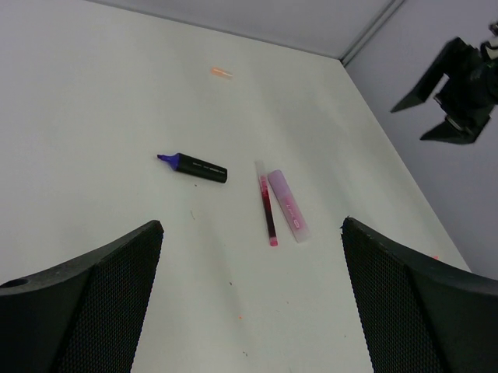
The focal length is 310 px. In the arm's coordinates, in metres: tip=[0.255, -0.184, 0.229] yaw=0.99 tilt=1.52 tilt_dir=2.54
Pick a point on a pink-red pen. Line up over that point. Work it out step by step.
Pink-red pen: at (260, 167)
Going straight down, the gripper lands at: (147, 319)
Offset right in the image ~ 0.129 m
Offset up in the image ~ 0.245 m
Image right, in the arm's axes = (cos(yaw), sin(yaw)) = (cos(0.99), sin(0.99)) = (0.549, 0.836)
Image up, in the arm's axes = (-sin(yaw), cos(yaw)) = (-0.836, 0.549)
Move = offset right * image right + offset up * image up = 0.129 * (0.549, 0.836) + 0.245 * (-0.836, 0.549) = (-0.134, 0.242) m
Target = tip + move = (0.255, -0.184) + (-0.134, 0.242) = (0.121, 0.058) m
Distance to move = sqrt((-0.134)**2 + 0.242**2) = 0.277 m
Lined up already (within 0.02 m)? 0.277 >= 0.02, so no
